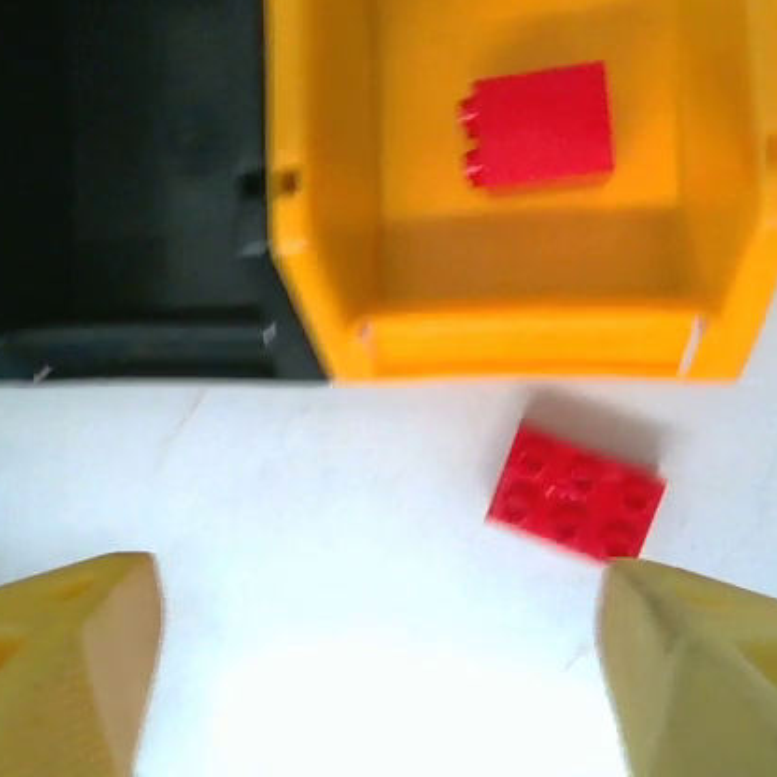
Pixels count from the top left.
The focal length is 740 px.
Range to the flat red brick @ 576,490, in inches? 9.0in
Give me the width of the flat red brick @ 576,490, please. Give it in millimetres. 33mm
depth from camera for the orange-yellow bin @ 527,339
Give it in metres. 0.210m
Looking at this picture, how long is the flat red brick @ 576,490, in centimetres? 4.8cm
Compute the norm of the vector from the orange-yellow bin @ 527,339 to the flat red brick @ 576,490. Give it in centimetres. 5.5cm
